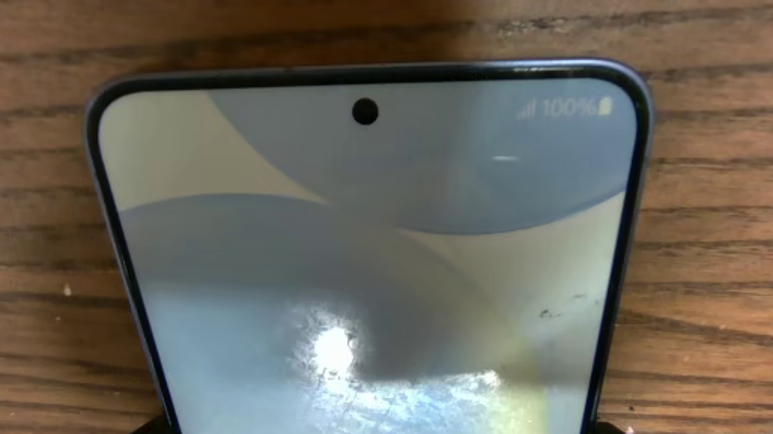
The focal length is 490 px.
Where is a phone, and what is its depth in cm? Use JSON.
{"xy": [370, 215], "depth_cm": 6.9}
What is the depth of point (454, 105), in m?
0.063
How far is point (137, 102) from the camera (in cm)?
6.6
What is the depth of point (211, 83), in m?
0.064
